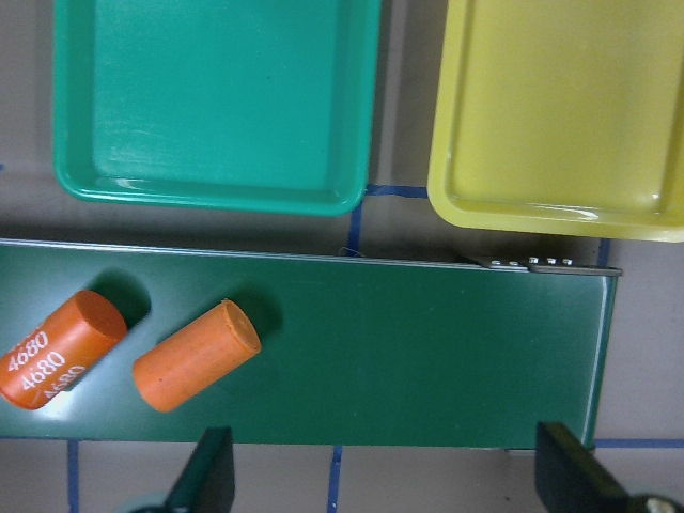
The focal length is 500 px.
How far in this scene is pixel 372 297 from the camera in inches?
15.13

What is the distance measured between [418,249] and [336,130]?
0.129 meters

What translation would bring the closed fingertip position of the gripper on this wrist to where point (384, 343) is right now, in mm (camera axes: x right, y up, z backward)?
(20, -11, -231)

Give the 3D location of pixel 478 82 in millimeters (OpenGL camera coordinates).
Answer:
(116, 151, -431)

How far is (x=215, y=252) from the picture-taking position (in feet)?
1.236

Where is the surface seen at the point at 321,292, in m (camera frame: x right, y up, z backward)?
(-0.018, -0.027, -0.381)

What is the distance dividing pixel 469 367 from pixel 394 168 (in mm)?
181

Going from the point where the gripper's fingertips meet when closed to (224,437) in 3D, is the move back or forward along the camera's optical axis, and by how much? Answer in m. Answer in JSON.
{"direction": "back", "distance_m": 0.021}

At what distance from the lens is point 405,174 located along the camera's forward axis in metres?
0.442

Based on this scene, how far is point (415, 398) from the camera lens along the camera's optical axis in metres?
0.400

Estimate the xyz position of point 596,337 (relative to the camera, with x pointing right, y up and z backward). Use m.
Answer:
(0.206, -0.066, -0.404)

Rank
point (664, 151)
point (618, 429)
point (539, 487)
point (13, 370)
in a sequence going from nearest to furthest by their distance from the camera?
point (539, 487) < point (13, 370) < point (664, 151) < point (618, 429)

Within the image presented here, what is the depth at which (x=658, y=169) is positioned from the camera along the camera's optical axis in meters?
0.456

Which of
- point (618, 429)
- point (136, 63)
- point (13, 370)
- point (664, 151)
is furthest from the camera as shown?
point (618, 429)

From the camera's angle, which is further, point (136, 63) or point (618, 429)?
point (618, 429)

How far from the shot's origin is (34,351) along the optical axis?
355 mm

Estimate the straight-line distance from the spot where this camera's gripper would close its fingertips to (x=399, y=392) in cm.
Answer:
24.6

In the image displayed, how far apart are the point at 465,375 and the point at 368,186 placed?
18.0cm

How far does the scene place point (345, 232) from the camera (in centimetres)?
44.6

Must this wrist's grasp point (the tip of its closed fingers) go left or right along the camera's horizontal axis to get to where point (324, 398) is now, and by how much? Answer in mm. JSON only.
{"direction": "left", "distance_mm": 28}

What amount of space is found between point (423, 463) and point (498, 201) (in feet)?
0.857

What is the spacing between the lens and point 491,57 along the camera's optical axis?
1.407ft

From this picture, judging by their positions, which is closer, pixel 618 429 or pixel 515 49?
pixel 515 49

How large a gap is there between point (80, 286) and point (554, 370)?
377 mm

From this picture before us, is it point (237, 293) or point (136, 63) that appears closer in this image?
point (237, 293)

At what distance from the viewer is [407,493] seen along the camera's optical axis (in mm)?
488

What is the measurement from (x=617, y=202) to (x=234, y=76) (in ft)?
1.183
